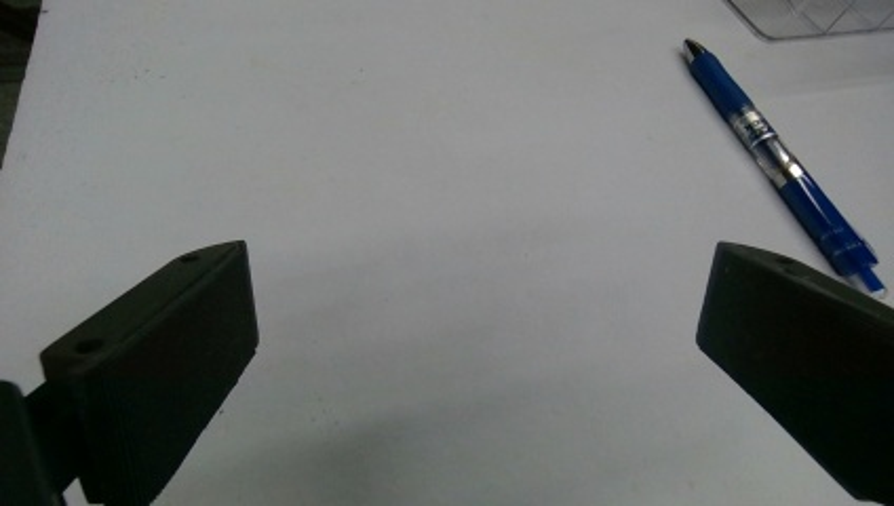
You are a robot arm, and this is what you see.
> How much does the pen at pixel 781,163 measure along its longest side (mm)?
Roughly 142 millimetres.
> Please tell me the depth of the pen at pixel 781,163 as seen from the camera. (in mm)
Roughly 196 millimetres.
